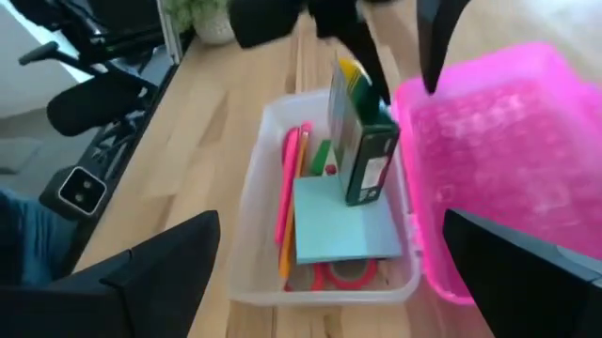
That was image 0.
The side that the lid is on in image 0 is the right.
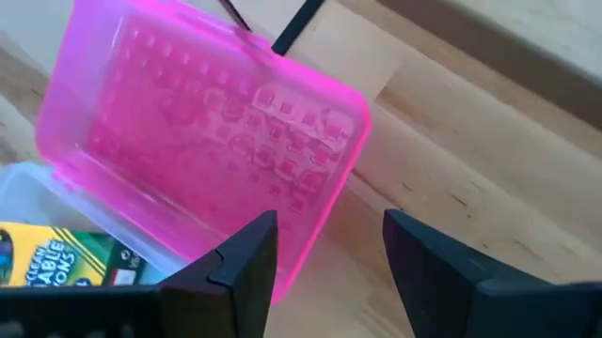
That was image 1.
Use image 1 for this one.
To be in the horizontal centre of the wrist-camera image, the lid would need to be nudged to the right.
